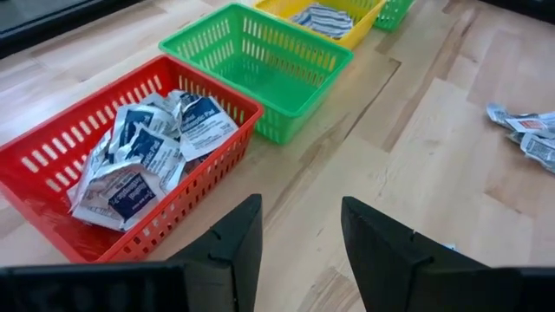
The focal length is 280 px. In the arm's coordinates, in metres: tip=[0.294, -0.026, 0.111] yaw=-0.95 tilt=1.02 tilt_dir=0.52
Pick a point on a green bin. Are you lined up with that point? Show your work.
Green bin: pixel (274, 61)
Where the gripper would land if lowered vertically: (269, 282)
Offset right in the picture ≈ -0.002 m
Offset up in the picture ≈ 0.234 m
Picture right, in the arm's axes = (cos(yaw), sin(yaw)) = (cos(-0.95), sin(-0.95)) = (0.582, -0.813)
Picture up, in the arm's axes = (-sin(yaw), cos(yaw)) = (0.813, 0.582)
Move = offset right × picture right + offset up × picture up = -0.002 × (0.582, -0.813) + 0.234 × (0.813, 0.582) = (0.189, 0.138) m
Goal = tip + move = (0.294, -0.026) + (0.189, 0.138) = (0.483, 0.112) m
Distance to move = √(0.189² + 0.138²) = 0.234 m
Lined up (within 0.02 m)? 0.234 ≥ 0.02, so no
